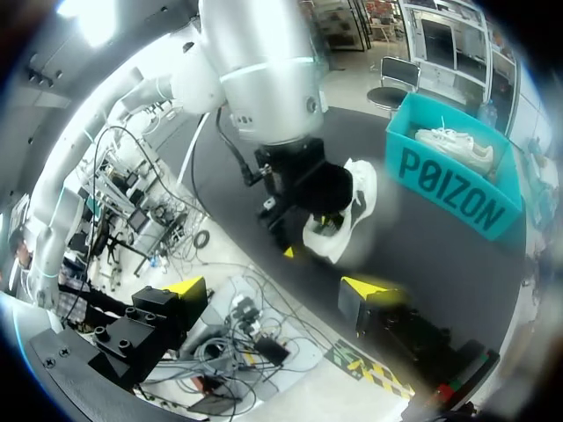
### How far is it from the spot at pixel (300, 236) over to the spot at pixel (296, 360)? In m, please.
0.839m

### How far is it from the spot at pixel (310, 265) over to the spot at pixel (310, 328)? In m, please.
0.718m

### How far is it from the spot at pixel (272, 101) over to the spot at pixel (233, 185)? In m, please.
0.559m

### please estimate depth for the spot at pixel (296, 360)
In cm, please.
Estimated at 80.0cm.

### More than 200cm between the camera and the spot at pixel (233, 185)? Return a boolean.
false

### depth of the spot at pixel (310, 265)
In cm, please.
It's about 41.7cm away.

